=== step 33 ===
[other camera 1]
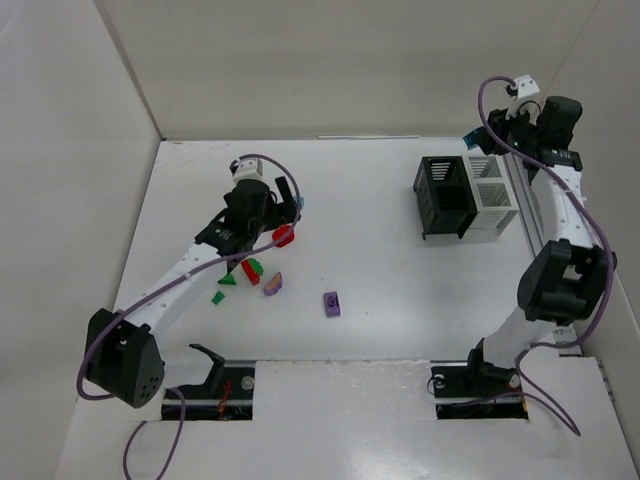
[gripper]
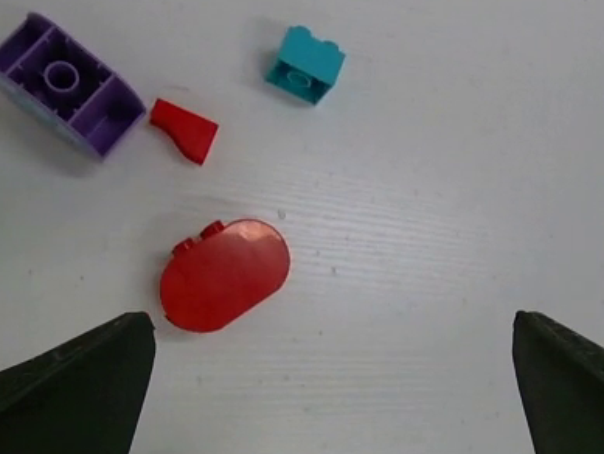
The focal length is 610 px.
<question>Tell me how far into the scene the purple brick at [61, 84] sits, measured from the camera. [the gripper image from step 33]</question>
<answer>275 mm</answer>
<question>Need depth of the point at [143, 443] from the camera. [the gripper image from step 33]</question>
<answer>289 mm</answer>
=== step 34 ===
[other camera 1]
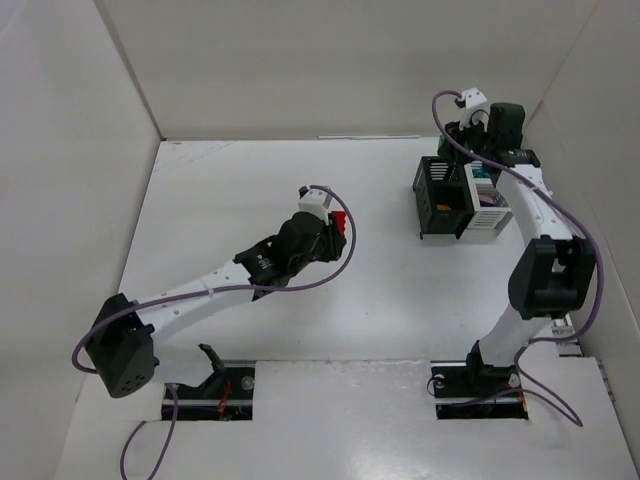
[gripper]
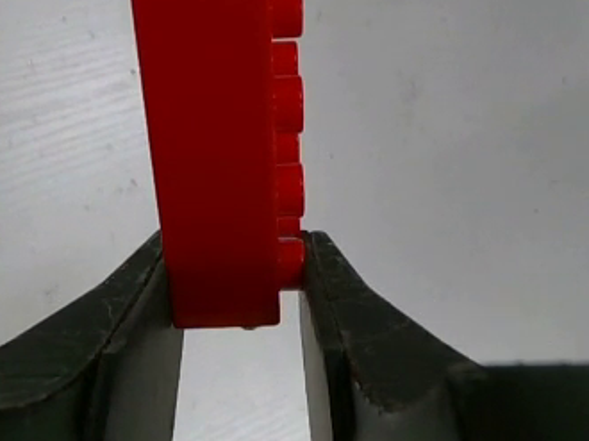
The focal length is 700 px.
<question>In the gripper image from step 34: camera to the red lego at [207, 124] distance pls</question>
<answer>107 mm</answer>
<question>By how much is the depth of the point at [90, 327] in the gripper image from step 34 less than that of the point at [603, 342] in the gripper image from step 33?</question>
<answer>277 mm</answer>
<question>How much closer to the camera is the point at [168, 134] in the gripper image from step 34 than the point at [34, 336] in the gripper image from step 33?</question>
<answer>176 mm</answer>
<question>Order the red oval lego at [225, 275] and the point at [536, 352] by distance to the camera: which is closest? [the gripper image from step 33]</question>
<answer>The point at [536, 352]</answer>
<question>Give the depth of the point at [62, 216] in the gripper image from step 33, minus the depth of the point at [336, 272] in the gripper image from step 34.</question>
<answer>179 mm</answer>
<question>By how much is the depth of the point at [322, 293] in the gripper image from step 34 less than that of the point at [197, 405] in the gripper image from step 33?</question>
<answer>192 mm</answer>
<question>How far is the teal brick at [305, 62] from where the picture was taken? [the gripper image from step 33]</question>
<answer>306 mm</answer>
